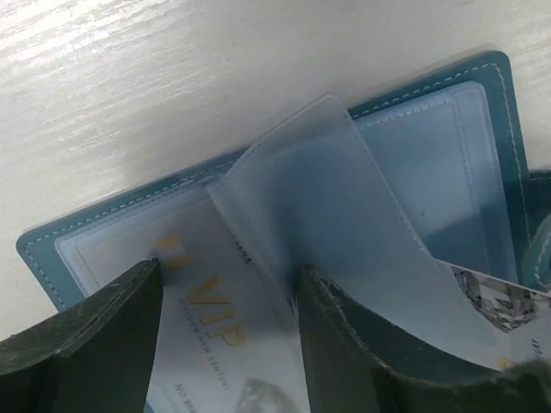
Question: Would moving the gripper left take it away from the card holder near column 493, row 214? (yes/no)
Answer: yes

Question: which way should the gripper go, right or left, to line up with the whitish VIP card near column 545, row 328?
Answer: right

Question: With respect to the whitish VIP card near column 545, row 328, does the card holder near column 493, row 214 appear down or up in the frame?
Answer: up

